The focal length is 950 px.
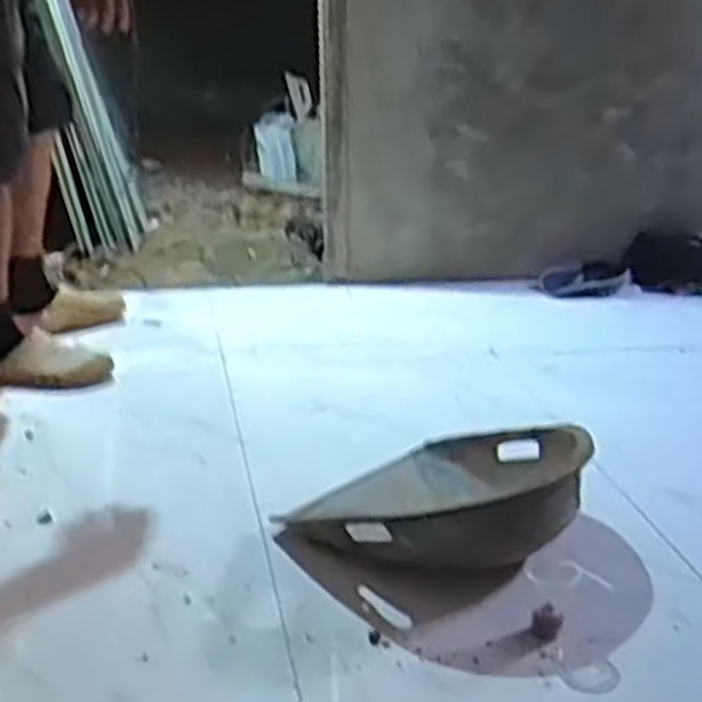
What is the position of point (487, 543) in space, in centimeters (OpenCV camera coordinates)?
(18.5, 26.0, 125.6)

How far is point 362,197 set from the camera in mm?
2605

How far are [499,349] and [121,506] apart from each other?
3.519 ft

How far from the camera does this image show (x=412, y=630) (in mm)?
1193

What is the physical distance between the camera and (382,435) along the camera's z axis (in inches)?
71.49

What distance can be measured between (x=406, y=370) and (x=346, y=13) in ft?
2.88

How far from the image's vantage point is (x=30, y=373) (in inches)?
78.39

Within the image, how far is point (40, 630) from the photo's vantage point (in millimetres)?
1222

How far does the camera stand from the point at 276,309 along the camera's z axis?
250.1 cm

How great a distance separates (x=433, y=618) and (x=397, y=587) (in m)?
0.08

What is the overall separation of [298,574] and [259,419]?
575 mm

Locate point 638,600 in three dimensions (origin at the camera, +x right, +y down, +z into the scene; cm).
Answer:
(39.7, 34.2, 125.0)

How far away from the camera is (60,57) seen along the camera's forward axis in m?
2.72

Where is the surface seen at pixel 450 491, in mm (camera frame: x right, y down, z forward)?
(162, 229, 1520)

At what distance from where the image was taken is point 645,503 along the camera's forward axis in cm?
150.0

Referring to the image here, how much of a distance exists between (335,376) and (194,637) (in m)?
1.01

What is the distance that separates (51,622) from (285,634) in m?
0.30

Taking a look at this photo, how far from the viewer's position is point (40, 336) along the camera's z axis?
200.8 centimetres
